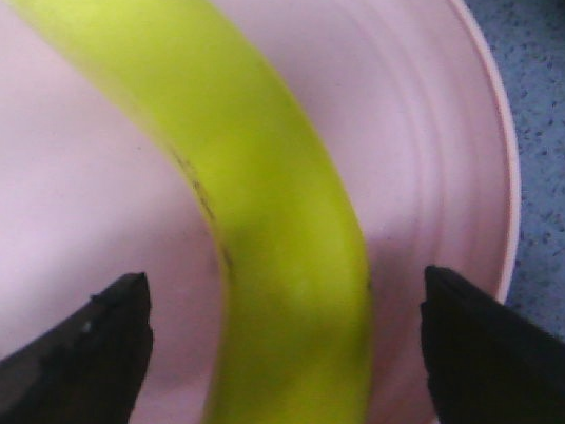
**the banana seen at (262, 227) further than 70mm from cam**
yes

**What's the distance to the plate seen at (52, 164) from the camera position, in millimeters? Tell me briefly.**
The z-distance from the camera to the plate seen at (52, 164) is 151mm.

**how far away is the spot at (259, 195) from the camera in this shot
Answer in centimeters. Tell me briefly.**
Relative to the camera, the spot at (259, 195) sits at a depth of 12.7cm.

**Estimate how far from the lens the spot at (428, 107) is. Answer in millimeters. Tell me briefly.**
Along the camera's viewing axis, the spot at (428, 107) is 156mm out.

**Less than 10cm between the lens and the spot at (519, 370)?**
yes

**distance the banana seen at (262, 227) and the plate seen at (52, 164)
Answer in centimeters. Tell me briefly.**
Going straight from the banana seen at (262, 227) to the plate seen at (52, 164) covers 6.9cm.

